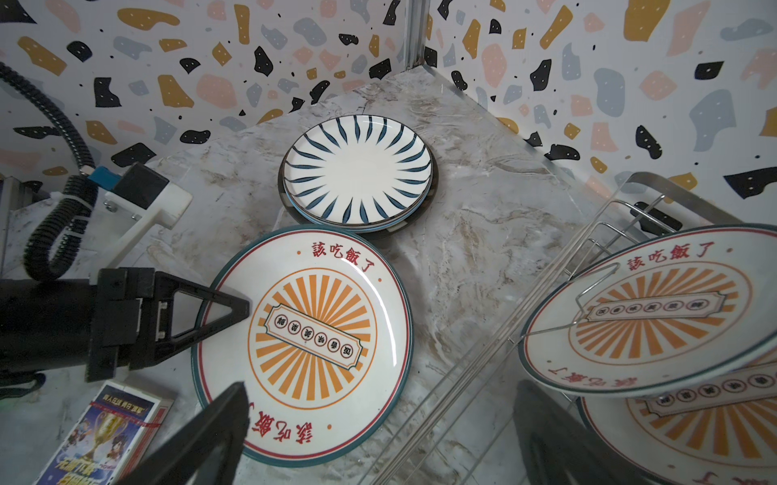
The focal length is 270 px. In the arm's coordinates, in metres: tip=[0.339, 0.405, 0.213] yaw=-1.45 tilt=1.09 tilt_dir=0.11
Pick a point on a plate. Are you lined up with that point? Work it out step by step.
Plate: pixel (319, 354)
Spot straight below the gripper: (378, 427)
Offset right in the image ≈ -0.058 m
Offset up in the image ≈ 0.057 m
Image right, in the arm's axes = (cos(yaw), sin(yaw)) = (cos(-1.45), sin(-1.45)) = (0.121, -0.993)
Image up, in the arm's axes = (-sin(yaw), cos(yaw)) = (0.993, 0.121)
Move = offset right × image right + offset up × image up = -0.058 × (0.121, -0.993) + 0.057 × (0.993, 0.121) = (0.050, 0.064) m
Target = tip + move = (0.339, 0.405) + (0.050, 0.064) = (0.389, 0.469) m
Distance to move = √(0.050² + 0.064²) = 0.081 m
Lined up (within 0.02 m)? 0.081 ≥ 0.02, so no
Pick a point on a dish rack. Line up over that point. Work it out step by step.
Dish rack: pixel (454, 443)
Spot straight below the gripper: (378, 427)
Offset right in the image ≈ 0.069 m
Offset up in the image ≈ -0.011 m
Image right, in the arm's axes = (cos(yaw), sin(yaw)) = (cos(-1.45), sin(-1.45)) = (0.121, -0.993)
Image up, in the arm's axes = (-sin(yaw), cos(yaw)) = (0.993, 0.121)
Move = offset right × image right + offset up × image up = 0.069 × (0.121, -0.993) + (-0.011) × (0.993, 0.121) = (-0.003, -0.070) m
Target = tip + move = (0.339, 0.405) + (-0.003, -0.070) = (0.336, 0.335) m
Distance to move = √((-0.003)² + (-0.070)²) = 0.070 m
Already lined up (within 0.02 m)? 0.070 ≥ 0.02, so no
